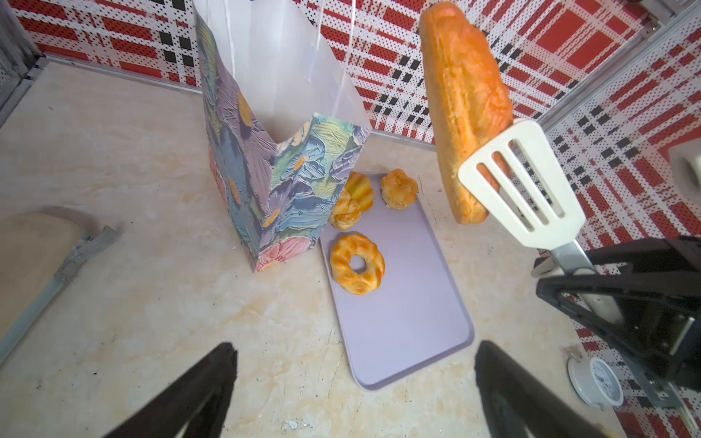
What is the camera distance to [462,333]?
1.569 ft

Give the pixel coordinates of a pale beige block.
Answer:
[30, 257]

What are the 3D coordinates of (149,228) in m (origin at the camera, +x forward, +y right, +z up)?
(0.366, -0.307, -0.017)

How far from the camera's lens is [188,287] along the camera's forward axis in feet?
1.148

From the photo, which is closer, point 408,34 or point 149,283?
point 149,283

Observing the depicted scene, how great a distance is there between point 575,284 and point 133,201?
53.8 cm

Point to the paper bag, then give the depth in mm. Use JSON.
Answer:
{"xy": [273, 159], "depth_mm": 192}

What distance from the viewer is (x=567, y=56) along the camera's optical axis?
0.603 m

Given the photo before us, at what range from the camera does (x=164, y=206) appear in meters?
0.389

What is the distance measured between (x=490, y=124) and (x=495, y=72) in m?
0.028

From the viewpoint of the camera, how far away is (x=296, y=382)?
1.131 feet

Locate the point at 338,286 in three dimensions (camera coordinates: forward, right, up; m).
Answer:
(0.431, -0.030, -0.115)

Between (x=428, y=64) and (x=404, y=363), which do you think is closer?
(x=428, y=64)

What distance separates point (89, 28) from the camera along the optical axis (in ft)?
1.429

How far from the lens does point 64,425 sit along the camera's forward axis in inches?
9.99

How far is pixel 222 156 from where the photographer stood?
11.83 inches

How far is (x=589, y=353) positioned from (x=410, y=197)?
613mm

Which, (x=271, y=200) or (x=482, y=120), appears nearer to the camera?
(x=482, y=120)

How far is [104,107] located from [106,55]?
13.0 centimetres

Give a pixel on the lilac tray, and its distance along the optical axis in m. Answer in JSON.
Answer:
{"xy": [405, 322], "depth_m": 0.446}
